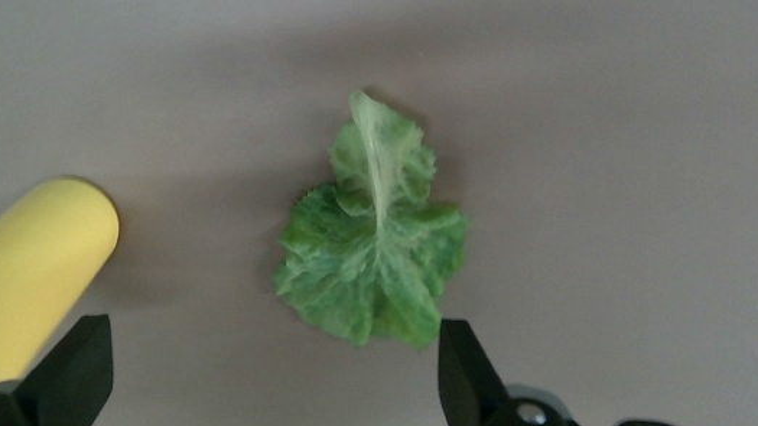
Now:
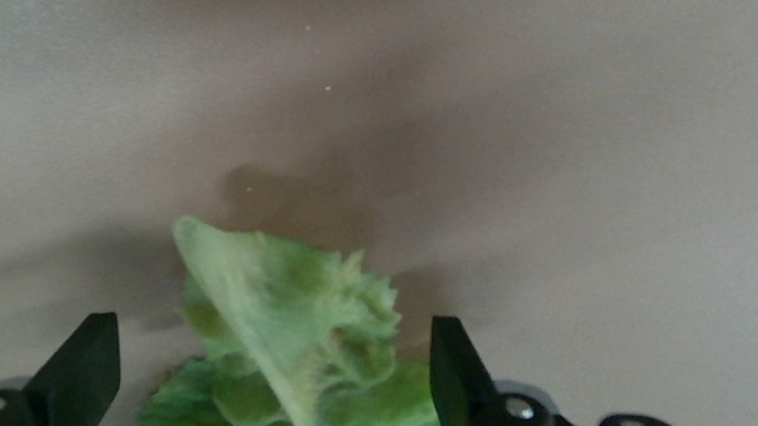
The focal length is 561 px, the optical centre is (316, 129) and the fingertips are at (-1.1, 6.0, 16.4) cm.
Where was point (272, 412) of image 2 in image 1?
[365, 207]
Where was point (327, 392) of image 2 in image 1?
[393, 204]
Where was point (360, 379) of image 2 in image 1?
[411, 196]
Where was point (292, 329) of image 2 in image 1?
[388, 154]
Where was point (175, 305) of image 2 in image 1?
[325, 149]
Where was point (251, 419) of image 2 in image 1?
[354, 210]
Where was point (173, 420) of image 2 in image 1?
[308, 215]
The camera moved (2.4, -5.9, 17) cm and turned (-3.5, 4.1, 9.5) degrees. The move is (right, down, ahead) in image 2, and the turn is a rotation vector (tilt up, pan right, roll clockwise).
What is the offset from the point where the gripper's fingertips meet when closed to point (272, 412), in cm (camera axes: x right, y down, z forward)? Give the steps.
Same point in image 1: (365, 207)
Lens distortion: small
With the camera's turn undone = (365, 207) rotated by (3.5, -4.1, -9.5) degrees = (334, 166)
Shift in y = 166 - 412 = -246 px
Pixels from centre = 166 - 129 = 37 px
Depth = (focal length * move down - pixels from centre * move ahead) / shift = (561 * (-5.9) - 37 * 17) / (-246) = (-3309.9 - 629) / (-246) = -3938.9 / (-246) = 16.0 cm
Right of the camera = (x - centre x) * depth / focal length = (272 - 316) * 16.0 / 561 = -1.3 cm
Down from the camera = (y - centre y) * depth / focal length = (412 - 129) * 16.0 / 561 = 8.1 cm
From the fingertips = (right, down, depth) - fingertips = (-1.3, 8.1, 16.0) - (-1.1, 6.0, 16.4) = (-0.2, 2.1, -0.4) cm
Between the fingers? no
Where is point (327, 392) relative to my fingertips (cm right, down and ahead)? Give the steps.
Same point in image 1: (393, 204)
Lens distortion: small
With the camera's turn undone = (393, 204) rotated by (3.5, -4.1, -9.5) degrees = (361, 159)
Shift in y = 159 - 392 = -233 px
Pixels from centre = 159 - 129 = 30 px
Depth = (focal length * move down - pixels from centre * move ahead) / shift = (561 * (-5.9) - 30 * 17) / (-233) = (-3309.9 - 510) / (-233) = -3819.9 / (-233) = 16.4 cm
Right of the camera = (x - centre x) * depth / focal length = (327 - 316) * 16.4 / 561 = 0.3 cm
Down from the camera = (y - centre y) * depth / focal length = (392 - 129) * 16.4 / 561 = 7.7 cm
From the fingertips = (right, down, depth) - fingertips = (0.3, 7.7, 16.4) - (-1.1, 6.0, 16.4) = (1.4, 1.7, 0.0) cm
Between the fingers? maybe
